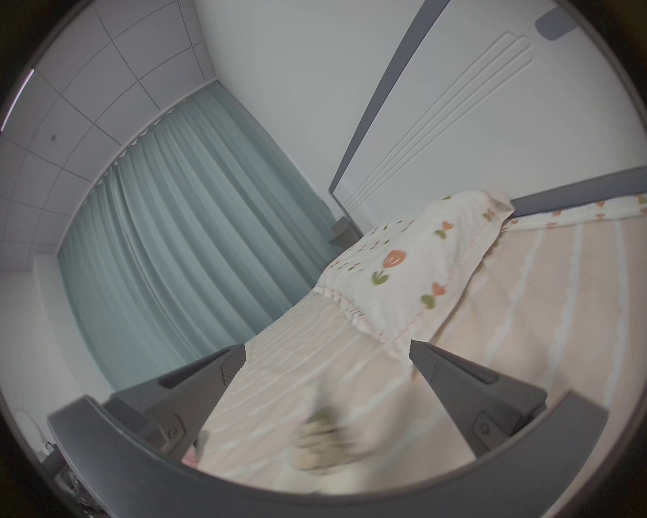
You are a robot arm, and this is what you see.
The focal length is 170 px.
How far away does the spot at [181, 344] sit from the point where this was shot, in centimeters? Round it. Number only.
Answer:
115
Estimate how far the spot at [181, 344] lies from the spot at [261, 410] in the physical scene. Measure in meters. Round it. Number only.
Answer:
1.46
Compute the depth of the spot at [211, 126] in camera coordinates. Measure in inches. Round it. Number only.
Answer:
49
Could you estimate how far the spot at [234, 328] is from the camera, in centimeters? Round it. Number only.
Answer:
126
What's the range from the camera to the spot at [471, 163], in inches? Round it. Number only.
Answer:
12
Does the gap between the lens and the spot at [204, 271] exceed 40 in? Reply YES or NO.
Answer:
YES.
